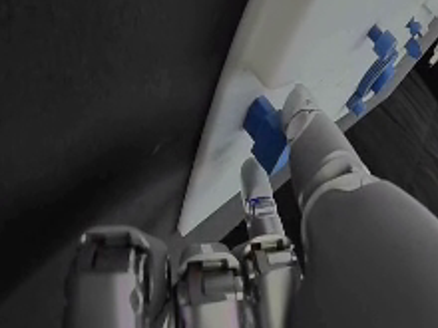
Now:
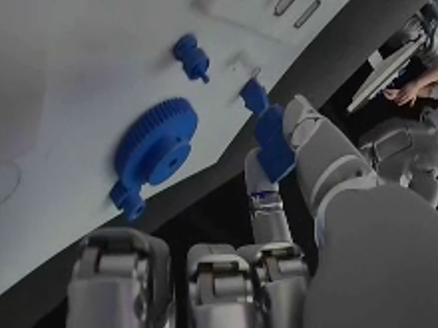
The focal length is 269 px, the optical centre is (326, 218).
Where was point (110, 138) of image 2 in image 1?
[362, 73]
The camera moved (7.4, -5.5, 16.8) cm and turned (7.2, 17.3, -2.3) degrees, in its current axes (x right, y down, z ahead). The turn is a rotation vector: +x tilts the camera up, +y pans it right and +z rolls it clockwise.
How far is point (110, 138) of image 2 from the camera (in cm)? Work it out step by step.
Same point in image 1: (362, 73)
Lens distortion: too large to triangulate
Depth ~ 11.5 cm
